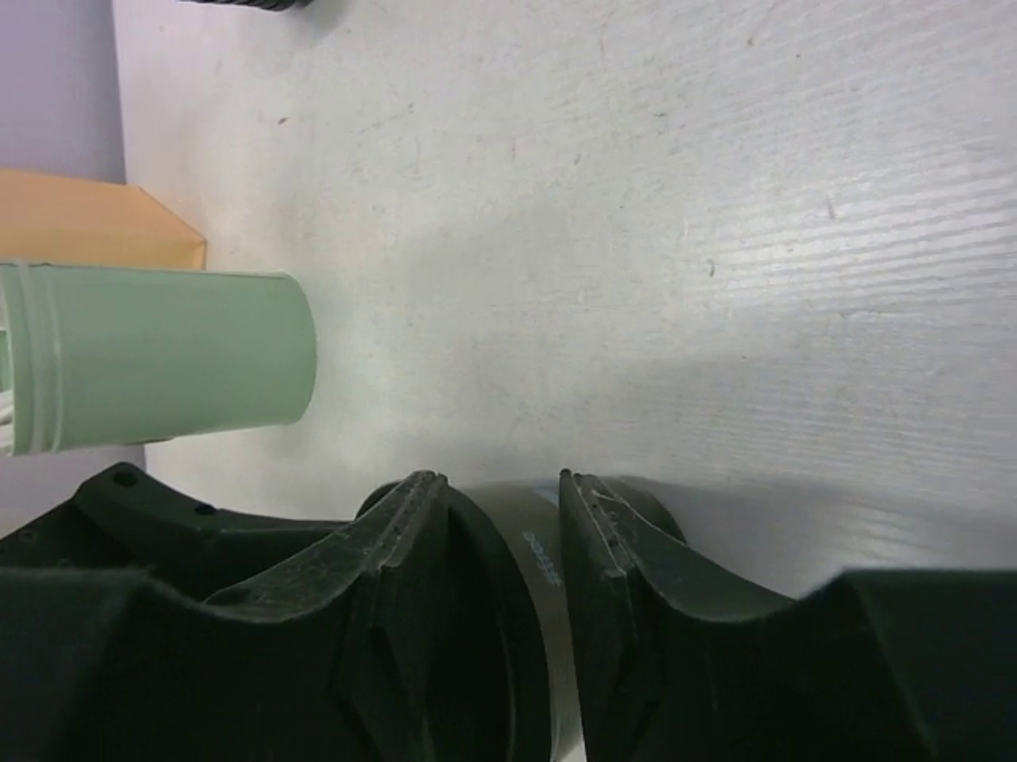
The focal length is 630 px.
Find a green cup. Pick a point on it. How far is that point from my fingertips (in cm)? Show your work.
Where the fingertips would meet: at (492, 457), depth ~ 14.9 cm
Green cup: at (118, 356), depth ~ 32.5 cm
Forward = object depth - fingertip depth = 32.5 - 14.9 = 17.6 cm
Right of the fingertips ~ -20.0 cm
Down from the fingertips ~ -3.1 cm
Total distance = sqrt(forward**2 + right**2 + down**2) = sqrt(17.6**2 + (-20.0)**2 + (-3.1)**2) = 26.8 cm
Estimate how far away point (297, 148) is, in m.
0.399
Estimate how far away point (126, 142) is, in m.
0.689
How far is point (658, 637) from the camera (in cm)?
6.2
